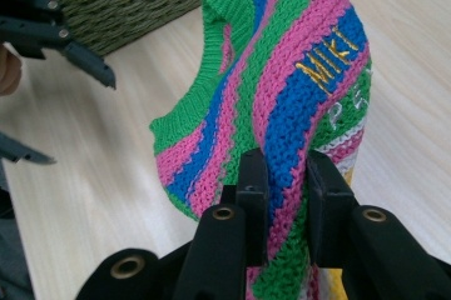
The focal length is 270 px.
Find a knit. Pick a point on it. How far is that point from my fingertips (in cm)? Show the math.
Where the fingertips would meet: at (276, 165), depth ~ 11.2 cm
Knit: at (276, 98), depth ~ 9.3 cm
Ahead = object depth - fingertip depth = 9.3 - 11.2 = -1.9 cm
Right of the fingertips ~ -0.2 cm
Down from the fingertips ~ -2.4 cm
Distance = sqrt(ahead**2 + right**2 + down**2) = sqrt((-1.9)**2 + (-0.2)**2 + (-2.4)**2) = 3.1 cm
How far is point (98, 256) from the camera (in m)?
0.233
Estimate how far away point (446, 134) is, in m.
0.234
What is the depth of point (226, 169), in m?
0.110
